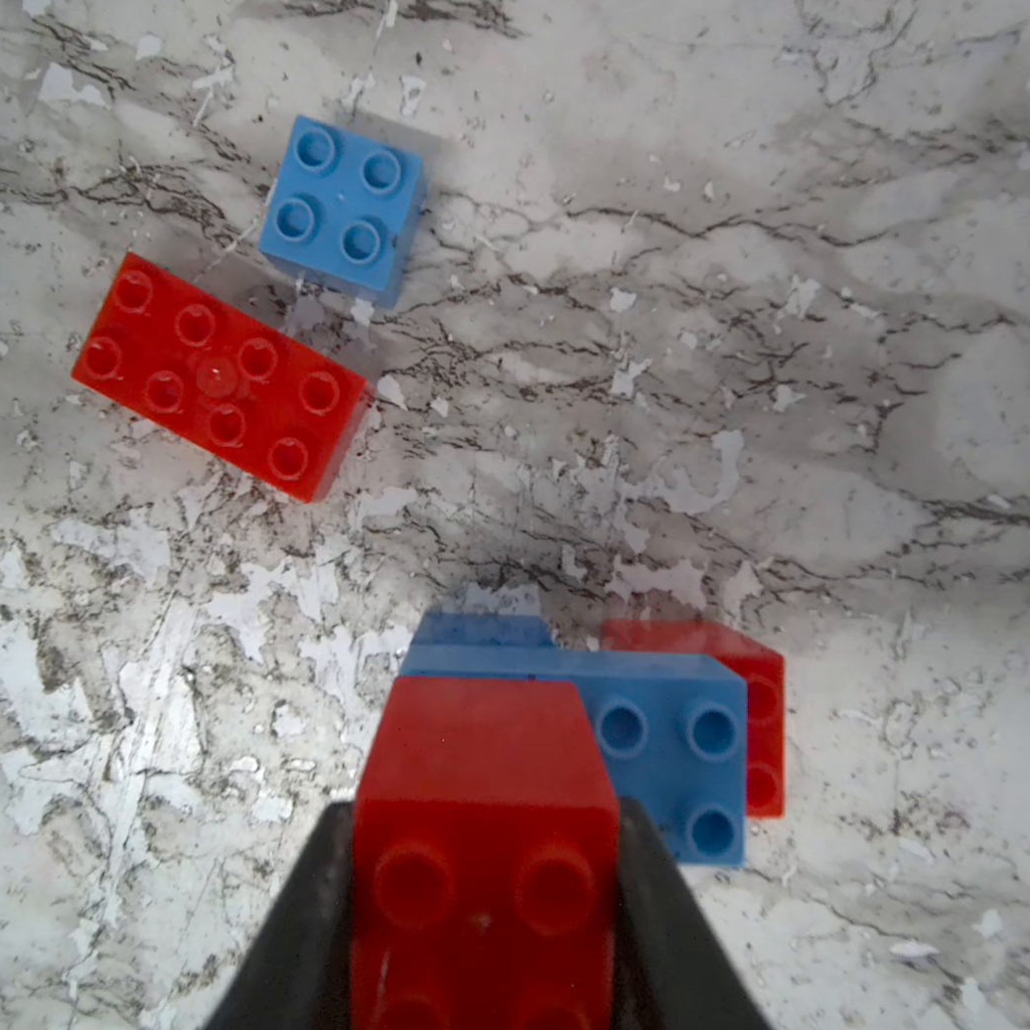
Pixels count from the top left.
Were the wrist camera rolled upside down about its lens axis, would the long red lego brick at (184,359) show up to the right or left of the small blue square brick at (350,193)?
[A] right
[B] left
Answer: A
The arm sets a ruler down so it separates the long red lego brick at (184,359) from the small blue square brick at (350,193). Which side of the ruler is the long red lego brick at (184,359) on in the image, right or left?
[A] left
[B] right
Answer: A
